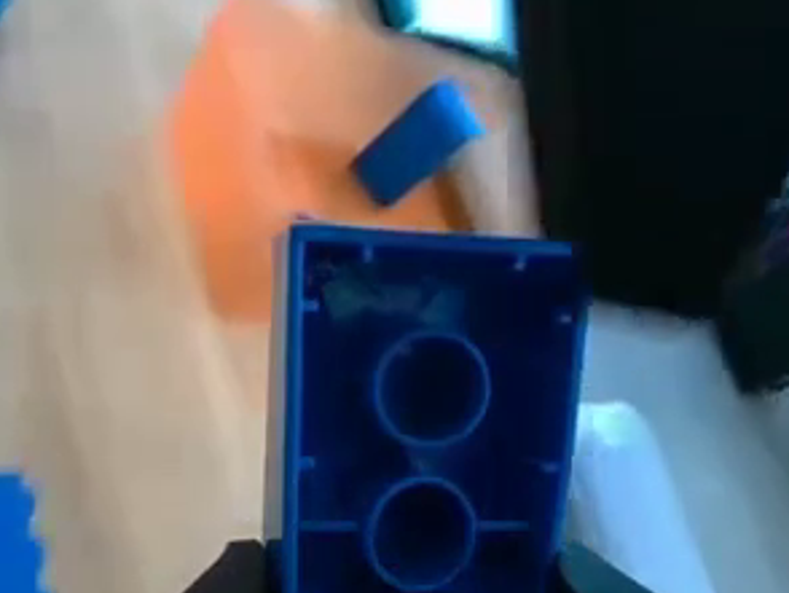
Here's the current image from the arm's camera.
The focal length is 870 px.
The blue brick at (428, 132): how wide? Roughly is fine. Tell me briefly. That'd be about 3 cm.
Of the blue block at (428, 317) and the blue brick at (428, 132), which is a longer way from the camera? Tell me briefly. It would be the blue brick.
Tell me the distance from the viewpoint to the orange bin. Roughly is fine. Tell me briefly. Around 41 cm.
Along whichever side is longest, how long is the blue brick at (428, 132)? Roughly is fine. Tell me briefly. close to 7 cm
